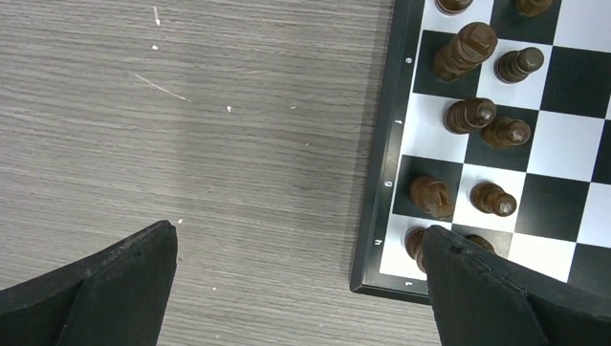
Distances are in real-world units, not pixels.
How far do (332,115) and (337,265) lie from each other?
86 millimetres

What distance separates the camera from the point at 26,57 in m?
0.247

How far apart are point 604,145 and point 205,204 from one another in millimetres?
214

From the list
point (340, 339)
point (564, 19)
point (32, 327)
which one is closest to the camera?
point (32, 327)

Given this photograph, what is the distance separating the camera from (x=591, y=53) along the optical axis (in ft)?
0.657

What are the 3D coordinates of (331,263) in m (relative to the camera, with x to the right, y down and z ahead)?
(0.015, 0.053, 0.239)

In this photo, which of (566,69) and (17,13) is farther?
(17,13)

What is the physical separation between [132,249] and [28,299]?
0.117ft

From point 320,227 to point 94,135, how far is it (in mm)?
146

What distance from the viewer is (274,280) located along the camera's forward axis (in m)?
0.243

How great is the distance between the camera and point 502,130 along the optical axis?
189 millimetres

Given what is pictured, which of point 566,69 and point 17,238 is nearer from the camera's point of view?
point 566,69

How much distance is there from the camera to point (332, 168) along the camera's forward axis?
0.235 m

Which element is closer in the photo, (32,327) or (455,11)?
(32,327)

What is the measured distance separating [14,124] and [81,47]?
0.212 ft

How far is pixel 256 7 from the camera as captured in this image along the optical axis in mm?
231

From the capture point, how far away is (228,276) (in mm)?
246

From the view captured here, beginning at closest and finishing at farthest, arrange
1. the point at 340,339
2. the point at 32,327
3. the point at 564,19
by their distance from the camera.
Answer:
the point at 32,327, the point at 564,19, the point at 340,339

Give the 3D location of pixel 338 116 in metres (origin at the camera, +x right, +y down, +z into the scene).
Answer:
(0.018, -0.032, 0.232)

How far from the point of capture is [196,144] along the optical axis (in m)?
0.241

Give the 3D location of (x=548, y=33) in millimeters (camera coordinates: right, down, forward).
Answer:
(118, -68, 201)

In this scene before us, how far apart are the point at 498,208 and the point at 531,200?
3.5 centimetres

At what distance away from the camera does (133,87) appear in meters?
0.242
